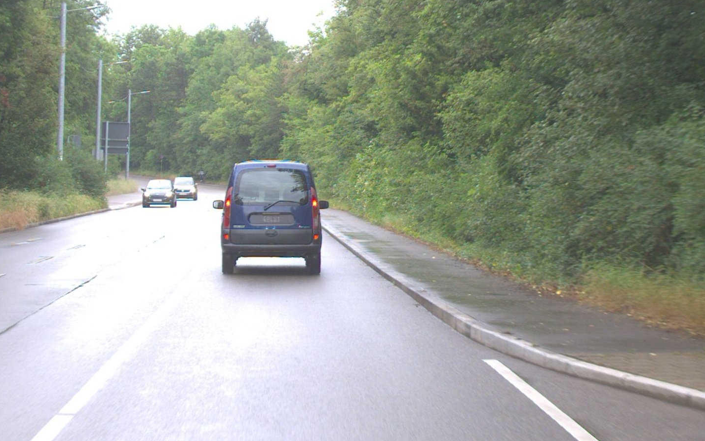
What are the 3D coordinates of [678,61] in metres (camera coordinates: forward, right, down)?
(20.34, 3.91, -1.90)

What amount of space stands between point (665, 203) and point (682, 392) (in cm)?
748

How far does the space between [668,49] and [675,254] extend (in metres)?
2.43

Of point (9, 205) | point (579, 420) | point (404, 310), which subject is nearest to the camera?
point (579, 420)

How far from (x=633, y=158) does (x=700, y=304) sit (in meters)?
5.83

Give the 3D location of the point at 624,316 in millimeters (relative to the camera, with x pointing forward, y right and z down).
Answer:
(17366, 2782, 973)

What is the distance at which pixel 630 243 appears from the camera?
1990 centimetres

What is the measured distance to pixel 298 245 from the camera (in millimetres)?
26291

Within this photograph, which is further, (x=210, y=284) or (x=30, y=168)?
(x=30, y=168)

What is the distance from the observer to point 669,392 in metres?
11.8

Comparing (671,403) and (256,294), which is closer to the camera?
(671,403)

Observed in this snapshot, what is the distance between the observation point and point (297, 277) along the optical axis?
26.2 metres

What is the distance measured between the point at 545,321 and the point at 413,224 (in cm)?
3181

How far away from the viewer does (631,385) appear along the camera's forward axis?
1232 centimetres

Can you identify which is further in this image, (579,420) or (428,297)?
(428,297)

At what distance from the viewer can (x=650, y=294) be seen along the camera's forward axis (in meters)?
17.0

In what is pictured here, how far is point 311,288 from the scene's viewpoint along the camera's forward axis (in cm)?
2350

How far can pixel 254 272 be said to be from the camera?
27.4 m

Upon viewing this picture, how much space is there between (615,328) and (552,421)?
17.6 ft

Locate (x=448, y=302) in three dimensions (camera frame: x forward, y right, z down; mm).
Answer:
(19052, 1074, 921)

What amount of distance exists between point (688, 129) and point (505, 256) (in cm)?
939

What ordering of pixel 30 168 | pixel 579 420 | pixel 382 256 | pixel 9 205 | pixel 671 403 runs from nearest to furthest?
pixel 579 420 → pixel 671 403 → pixel 382 256 → pixel 9 205 → pixel 30 168

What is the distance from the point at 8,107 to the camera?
51.9 metres
